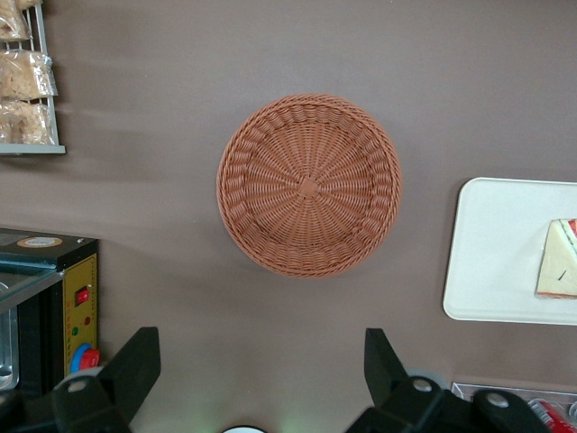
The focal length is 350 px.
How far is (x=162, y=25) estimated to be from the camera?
0.558 metres

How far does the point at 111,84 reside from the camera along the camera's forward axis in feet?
1.888

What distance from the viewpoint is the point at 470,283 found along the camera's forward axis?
644mm

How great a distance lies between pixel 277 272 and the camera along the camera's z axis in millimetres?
641

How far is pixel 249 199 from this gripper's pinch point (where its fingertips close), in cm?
45.1

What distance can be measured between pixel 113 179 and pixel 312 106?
365 mm

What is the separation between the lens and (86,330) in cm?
61.8

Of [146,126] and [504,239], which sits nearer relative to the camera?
[146,126]

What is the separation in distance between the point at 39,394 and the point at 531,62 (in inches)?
37.06

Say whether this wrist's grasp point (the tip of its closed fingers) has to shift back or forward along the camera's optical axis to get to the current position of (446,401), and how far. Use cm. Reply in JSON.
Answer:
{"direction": "back", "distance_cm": 6.2}

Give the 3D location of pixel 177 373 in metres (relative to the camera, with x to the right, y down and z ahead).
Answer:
(-0.223, 0.299, 0.682)

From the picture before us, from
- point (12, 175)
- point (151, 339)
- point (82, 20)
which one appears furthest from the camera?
point (12, 175)

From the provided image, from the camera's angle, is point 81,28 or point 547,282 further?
point 547,282

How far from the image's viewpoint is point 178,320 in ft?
2.166

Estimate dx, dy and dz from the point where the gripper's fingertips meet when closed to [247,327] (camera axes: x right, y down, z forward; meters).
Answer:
(-0.070, 0.148, 0.499)

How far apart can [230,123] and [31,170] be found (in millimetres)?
359

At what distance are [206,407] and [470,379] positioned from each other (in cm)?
52.7

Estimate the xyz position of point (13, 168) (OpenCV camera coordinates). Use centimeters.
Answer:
(-48.2, -9.2, 60.2)

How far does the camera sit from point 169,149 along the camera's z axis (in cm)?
59.7

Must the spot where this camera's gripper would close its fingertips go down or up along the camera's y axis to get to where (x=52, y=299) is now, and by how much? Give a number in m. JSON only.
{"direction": "down", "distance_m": 0.066}

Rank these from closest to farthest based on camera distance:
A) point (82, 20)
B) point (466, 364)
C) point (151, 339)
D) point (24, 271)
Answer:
point (151, 339)
point (24, 271)
point (82, 20)
point (466, 364)

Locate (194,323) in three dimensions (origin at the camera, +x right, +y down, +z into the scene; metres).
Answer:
(-0.183, 0.194, 0.661)

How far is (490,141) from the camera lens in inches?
23.36

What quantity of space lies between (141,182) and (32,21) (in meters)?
0.291

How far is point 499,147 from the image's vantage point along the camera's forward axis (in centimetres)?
59.5

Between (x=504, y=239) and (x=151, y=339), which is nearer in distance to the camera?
(x=151, y=339)

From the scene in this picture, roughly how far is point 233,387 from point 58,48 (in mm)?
675
